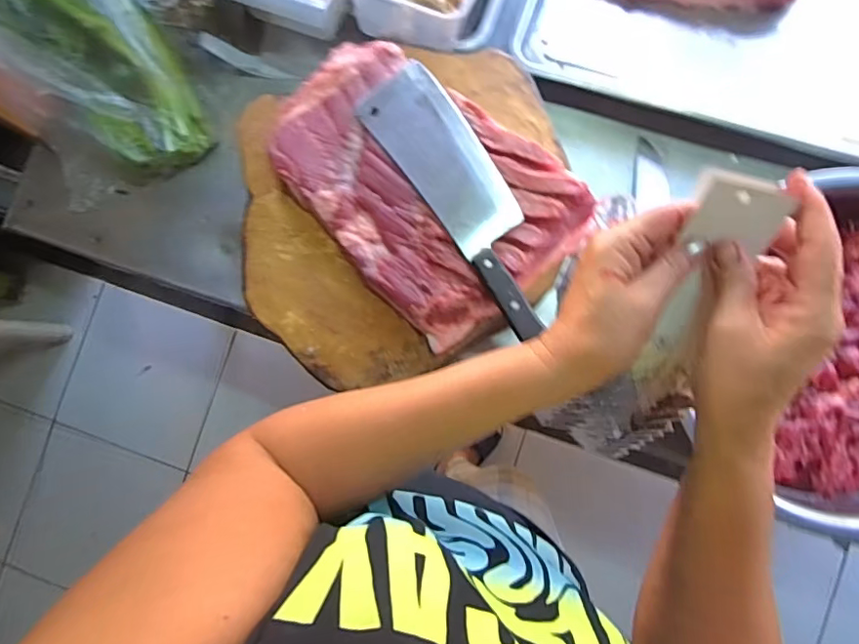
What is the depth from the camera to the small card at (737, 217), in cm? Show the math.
Edges: (699, 180), (797, 207)
Actual size across the line of sight ~ 5.9 cm
Size in the image = sqrt((797 - 699)**2 + (207 - 180)**2) = 102 px
Focal length ~ 550 px
Distance from the camera = focal length * actual size / size in the image = 550 * 5.9 / 102 = 31.8 cm
